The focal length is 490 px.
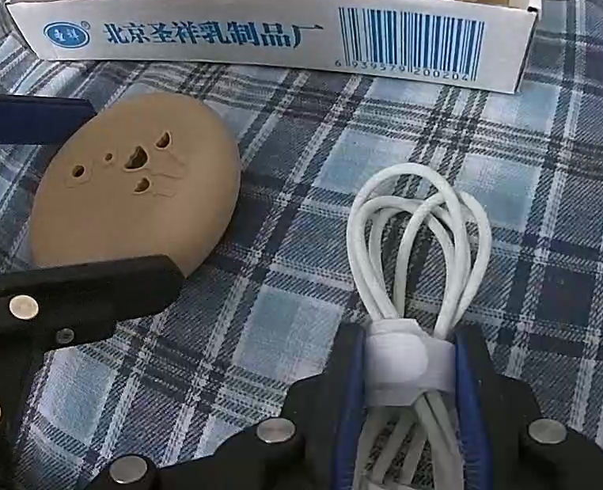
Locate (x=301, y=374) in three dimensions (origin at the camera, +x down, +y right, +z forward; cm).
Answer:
(3.5, -0.1, 13.1)

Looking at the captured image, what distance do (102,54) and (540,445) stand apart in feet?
0.742

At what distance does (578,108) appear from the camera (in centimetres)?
15.3

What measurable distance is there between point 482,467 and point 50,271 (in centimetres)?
10.1

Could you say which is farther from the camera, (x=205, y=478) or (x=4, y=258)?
(x=4, y=258)

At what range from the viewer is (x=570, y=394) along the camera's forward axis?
0.112 meters

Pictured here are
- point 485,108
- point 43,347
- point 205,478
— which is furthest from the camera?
point 485,108

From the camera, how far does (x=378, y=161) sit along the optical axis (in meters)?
0.157

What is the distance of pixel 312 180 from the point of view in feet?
0.521

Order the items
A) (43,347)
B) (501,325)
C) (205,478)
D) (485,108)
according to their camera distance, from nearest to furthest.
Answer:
1. (205,478)
2. (43,347)
3. (501,325)
4. (485,108)

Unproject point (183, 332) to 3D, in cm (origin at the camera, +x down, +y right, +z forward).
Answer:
(2.6, -3.6, 14.3)

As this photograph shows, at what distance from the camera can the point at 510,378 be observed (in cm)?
9.4

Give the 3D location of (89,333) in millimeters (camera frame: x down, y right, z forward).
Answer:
(22, -52, 109)

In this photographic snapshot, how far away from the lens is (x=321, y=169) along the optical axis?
160 millimetres

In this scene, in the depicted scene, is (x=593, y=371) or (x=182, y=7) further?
(x=182, y=7)

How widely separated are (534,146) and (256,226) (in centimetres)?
9.7

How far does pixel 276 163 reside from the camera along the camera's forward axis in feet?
0.540

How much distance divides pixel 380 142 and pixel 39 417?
0.490ft

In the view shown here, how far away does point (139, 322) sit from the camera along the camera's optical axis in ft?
0.483

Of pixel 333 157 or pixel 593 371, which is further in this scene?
pixel 333 157

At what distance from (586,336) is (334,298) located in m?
0.073

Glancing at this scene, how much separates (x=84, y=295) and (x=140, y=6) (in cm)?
12.0

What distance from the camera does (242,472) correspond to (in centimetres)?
7.3
